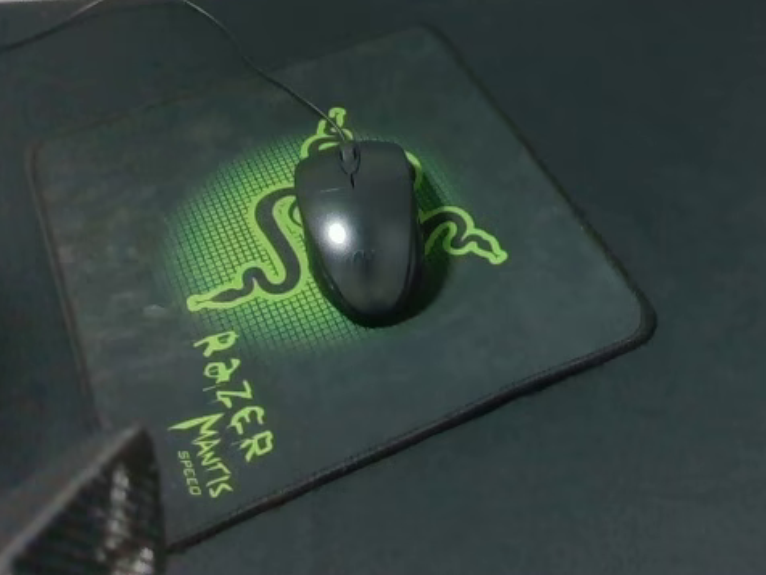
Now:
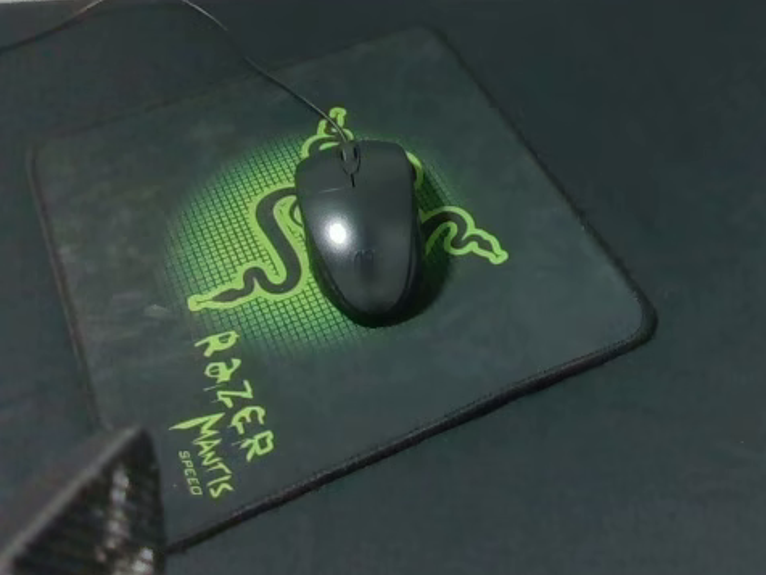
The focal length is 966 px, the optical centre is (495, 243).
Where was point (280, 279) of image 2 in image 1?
[280, 279]
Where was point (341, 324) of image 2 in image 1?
[341, 324]
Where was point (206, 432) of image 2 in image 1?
[206, 432]
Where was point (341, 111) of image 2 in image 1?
[341, 111]
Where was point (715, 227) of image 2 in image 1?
[715, 227]
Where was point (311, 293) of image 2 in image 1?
[310, 294]
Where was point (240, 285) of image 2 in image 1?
[239, 286]
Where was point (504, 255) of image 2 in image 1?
[503, 255]
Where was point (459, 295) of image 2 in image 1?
[459, 295]
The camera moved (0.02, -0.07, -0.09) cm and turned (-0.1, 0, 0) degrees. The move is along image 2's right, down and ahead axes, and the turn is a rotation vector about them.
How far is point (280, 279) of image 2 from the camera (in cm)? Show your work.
Match in image 1: (280, 279)
Lens distortion: small
With the camera's turn undone = (280, 279) rotated by (0.1, 0, 0) degrees = (280, 277)
Disparity in y = 277 - 279 = -2 px, too small to triangulate
Estimated depth ≈ 46.6 cm
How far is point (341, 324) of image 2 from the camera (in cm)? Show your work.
Match in image 1: (341, 324)
Lens distortion: small
With the camera's turn undone = (341, 324) rotated by (0.1, 0, 0) degrees = (341, 322)
Disparity in y = 322 - 324 = -2 px, too small to triangulate
Estimated depth ≈ 44.6 cm
